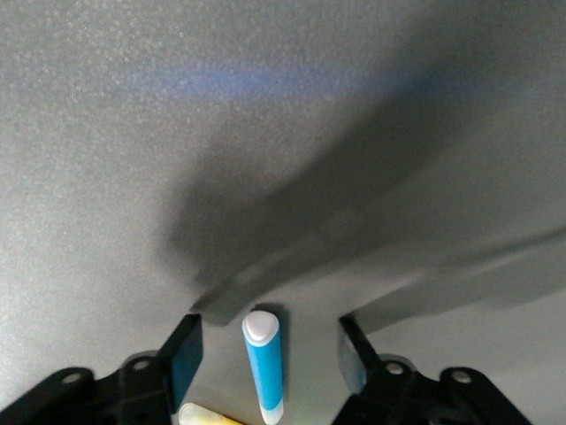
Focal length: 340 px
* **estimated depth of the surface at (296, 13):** 61 millimetres
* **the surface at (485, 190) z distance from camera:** 86 millimetres
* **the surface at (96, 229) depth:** 108 millimetres
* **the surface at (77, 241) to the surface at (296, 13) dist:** 99 millimetres
